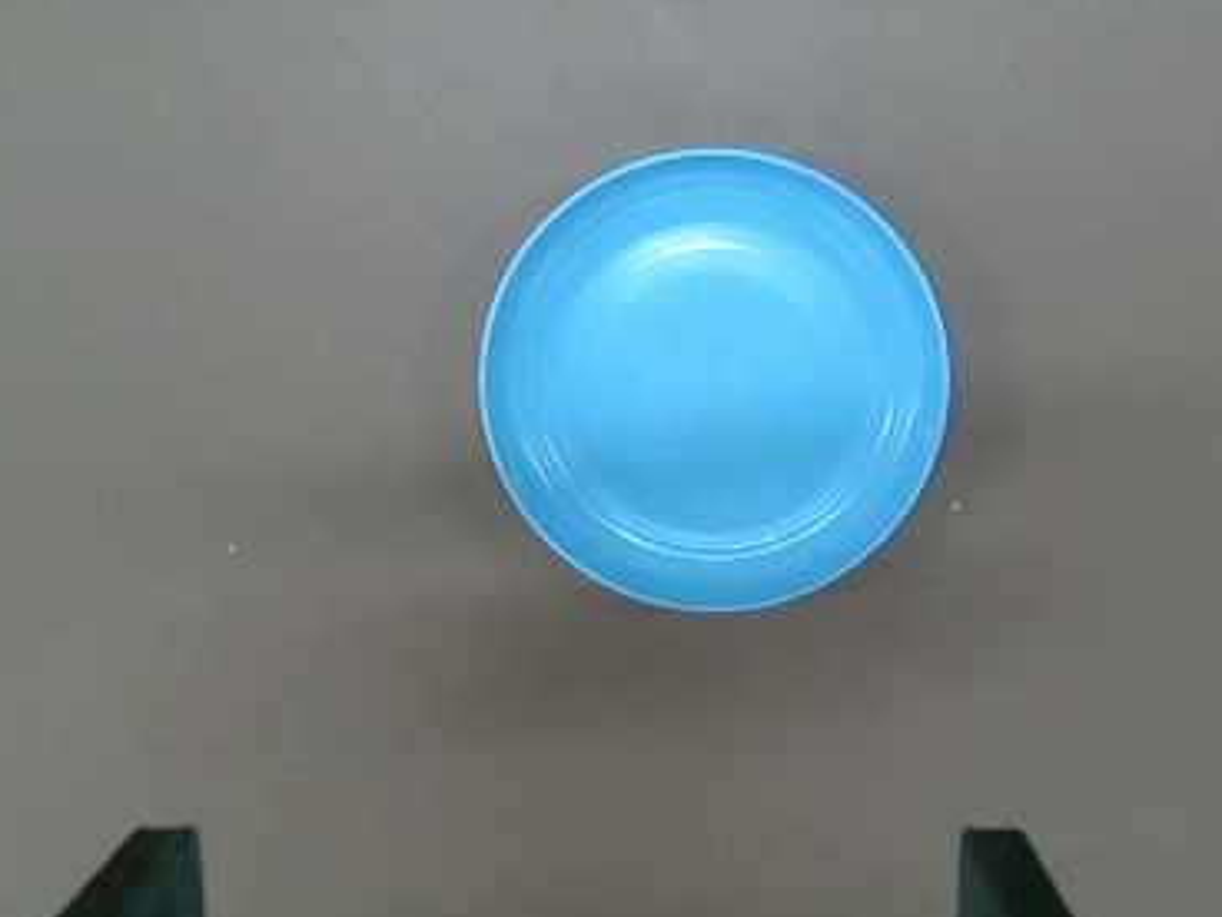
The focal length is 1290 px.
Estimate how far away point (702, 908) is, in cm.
60.1
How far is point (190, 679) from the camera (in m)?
0.591
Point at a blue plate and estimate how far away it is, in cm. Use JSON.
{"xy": [712, 380], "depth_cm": 56.3}
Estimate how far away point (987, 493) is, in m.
0.573
